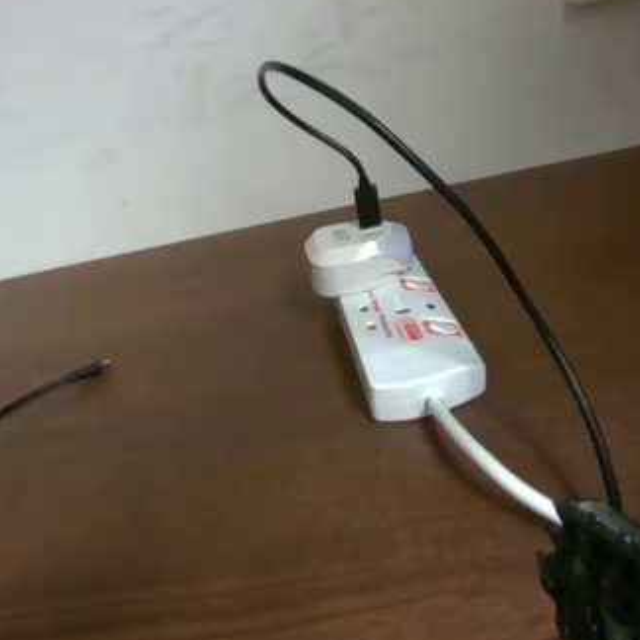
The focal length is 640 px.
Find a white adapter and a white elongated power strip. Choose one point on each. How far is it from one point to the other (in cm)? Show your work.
White adapter: at (356, 255), depth ≈ 41.8 cm
White elongated power strip: at (417, 358), depth ≈ 35.4 cm
Gap in the image plane ≈ 6.5 cm
Depth gap = 41.8 - 35.4 = 6.4 cm
Total distance = √(gap in the image plane² + depth gap²) = √(6.5² + 6.4²) = 9.1 cm
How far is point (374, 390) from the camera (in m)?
0.34
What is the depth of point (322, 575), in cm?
27.8
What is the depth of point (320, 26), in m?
0.54
